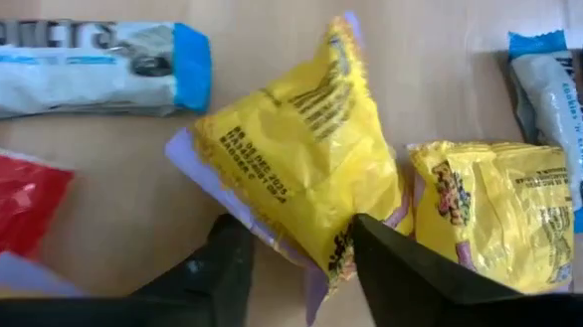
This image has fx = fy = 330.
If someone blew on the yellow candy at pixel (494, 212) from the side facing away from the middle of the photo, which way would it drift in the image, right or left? left
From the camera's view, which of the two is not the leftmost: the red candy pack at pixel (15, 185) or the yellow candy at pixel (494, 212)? the yellow candy
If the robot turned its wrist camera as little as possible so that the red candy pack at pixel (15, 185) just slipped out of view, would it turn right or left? right
